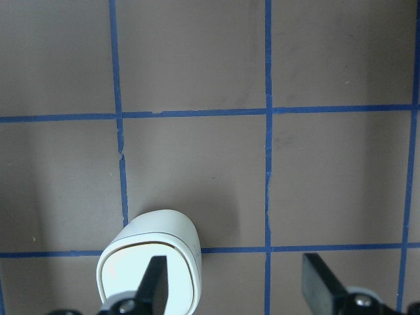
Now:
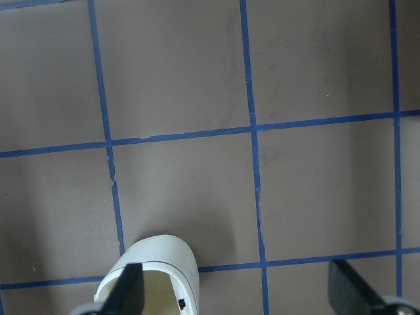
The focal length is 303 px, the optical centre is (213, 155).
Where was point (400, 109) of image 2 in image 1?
[418, 102]
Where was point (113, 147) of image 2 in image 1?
[124, 119]
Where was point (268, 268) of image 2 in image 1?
[272, 253]
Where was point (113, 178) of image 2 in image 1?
[121, 152]
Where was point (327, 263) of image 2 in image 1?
[331, 252]
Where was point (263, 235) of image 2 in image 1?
[270, 220]
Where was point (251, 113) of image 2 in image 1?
[268, 94]
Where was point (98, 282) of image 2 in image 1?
[98, 256]
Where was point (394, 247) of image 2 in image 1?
[400, 240]
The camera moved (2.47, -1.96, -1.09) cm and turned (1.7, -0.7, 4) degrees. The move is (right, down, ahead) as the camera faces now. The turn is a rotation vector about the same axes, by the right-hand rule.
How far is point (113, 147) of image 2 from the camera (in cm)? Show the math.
Same point in image 1: (124, 119)
Lens distortion: small
Without the rotation = (124, 119) rotated by (-1.7, 0.7, -4) degrees = (126, 134)
Shift in x = 126 − 113 = 13 px
Pixels from centre = 126 − 213 = -87 px
Depth = (focal length × move right − pixels from centre × move ahead) ÷ shift = (303 × 2.47 − (-87) × (-1.09)) ÷ 13 = (748.41 − 94.83) ÷ 13 = 653.58 ÷ 13 = 50.3 cm
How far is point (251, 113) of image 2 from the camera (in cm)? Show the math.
Same point in image 1: (268, 94)
Lens distortion: small
Without the rotation = (268, 94) rotated by (-1.7, 0.7, -4) degrees = (267, 99)
Shift in x = 267 − 251 = 16 px
Pixels from centre = 267 − 213 = 54 px
Depth = (focal length × move right − pixels from centre × move ahead) ÷ shift = (303 × 2.47 − 54 × (-1.09)) ÷ 16 = (748.41 − (-58.86)) ÷ 16 = 807.27 ÷ 16 = 50.5 cm
